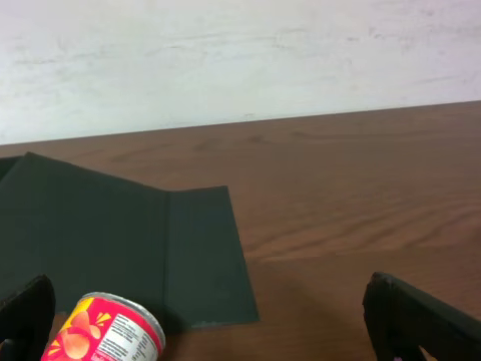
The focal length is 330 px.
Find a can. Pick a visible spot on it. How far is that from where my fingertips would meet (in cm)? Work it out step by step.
Where the fingertips would meet: at (203, 298), depth: about 9.5 cm
Can: at (110, 331), depth: about 19.2 cm
Ahead = object depth - fingertip depth = 19.2 - 9.5 = 9.7 cm
Right of the fingertips: about -5.5 cm
Down from the fingertips: about 5.5 cm
Total distance = sqrt(ahead^2 + right^2 + down^2) = sqrt(9.7^2 + (-5.5)^2 + 5.5^2) = 12.4 cm
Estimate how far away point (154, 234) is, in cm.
36.0
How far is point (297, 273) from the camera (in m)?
0.30
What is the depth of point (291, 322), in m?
0.26
